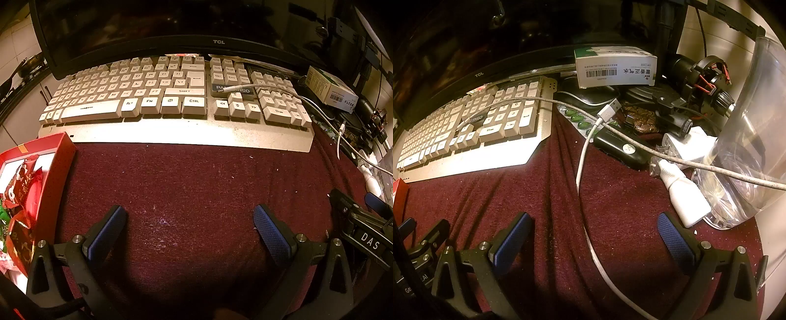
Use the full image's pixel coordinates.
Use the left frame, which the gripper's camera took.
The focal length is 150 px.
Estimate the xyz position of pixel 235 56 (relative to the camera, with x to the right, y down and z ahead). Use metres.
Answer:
(0.077, -0.177, 0.202)

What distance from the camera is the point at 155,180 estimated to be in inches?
4.97

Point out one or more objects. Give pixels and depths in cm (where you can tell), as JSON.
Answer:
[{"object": "keyboard", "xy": [172, 98], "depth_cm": 15.3}, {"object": "red snack box", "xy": [49, 172]}, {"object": "counter", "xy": [196, 184], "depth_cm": 12.4}]

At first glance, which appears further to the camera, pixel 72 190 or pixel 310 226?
pixel 72 190

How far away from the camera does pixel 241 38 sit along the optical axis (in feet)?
0.566

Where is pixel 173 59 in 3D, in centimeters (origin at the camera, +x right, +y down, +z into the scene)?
(-2.5, -15.4, 18.9)

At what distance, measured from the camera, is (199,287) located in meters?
0.079

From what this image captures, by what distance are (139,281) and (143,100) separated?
0.171 m

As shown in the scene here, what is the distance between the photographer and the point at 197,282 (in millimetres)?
81

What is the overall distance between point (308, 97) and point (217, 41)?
0.183 m

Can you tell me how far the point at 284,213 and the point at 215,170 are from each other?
0.074 metres

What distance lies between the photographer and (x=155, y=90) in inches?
6.32

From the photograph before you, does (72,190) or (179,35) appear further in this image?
(179,35)

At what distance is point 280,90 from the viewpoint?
17.0 centimetres

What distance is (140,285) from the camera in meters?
0.078

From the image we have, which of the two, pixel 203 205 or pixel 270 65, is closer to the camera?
pixel 203 205

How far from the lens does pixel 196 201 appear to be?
0.116 metres

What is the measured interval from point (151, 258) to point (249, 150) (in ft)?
0.430
